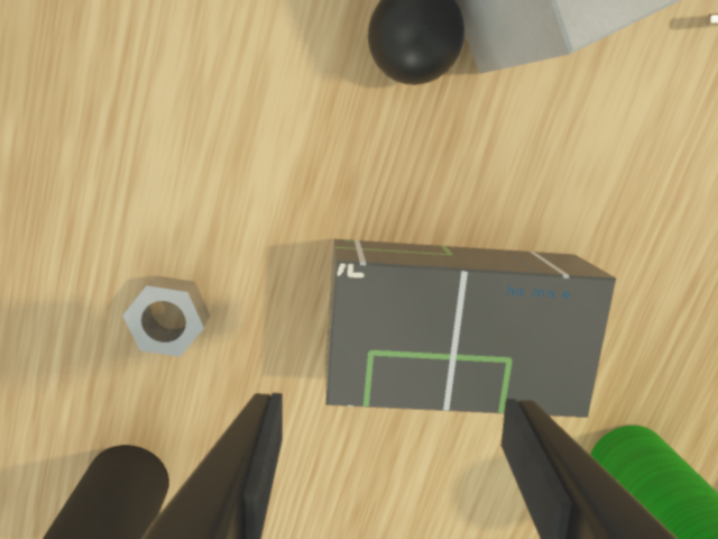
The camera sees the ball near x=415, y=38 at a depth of 17.7 cm.
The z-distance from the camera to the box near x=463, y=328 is 19.9 cm.
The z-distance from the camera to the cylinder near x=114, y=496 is 21.0 cm.
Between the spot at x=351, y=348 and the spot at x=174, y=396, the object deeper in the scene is the spot at x=174, y=396.
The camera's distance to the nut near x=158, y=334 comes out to 22.1 cm.
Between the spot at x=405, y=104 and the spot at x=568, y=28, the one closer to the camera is the spot at x=568, y=28.
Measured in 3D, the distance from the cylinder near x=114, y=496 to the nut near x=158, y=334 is 6.0 cm.
